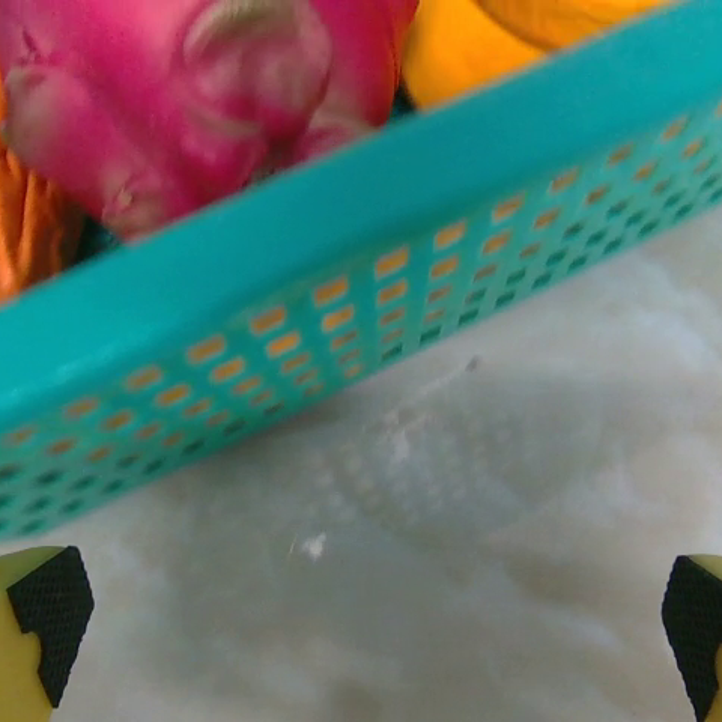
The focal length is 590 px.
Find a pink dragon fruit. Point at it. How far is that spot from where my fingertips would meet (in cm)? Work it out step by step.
Where the fingertips would meet: at (375, 582), depth ≈ 9.4 cm
Pink dragon fruit: at (151, 106), depth ≈ 10.8 cm
Forward = object depth − fingertip depth = 10.8 − 9.4 = 1.4 cm
Right of the fingertips ≈ -4.1 cm
Down from the fingertips ≈ -8.2 cm
Total distance = √(forward² + right² + down²) = √(1.4² + (-4.1)² + (-8.2)²) = 9.3 cm
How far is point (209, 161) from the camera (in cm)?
11.0
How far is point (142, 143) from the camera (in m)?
0.112
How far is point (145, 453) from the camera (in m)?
0.131
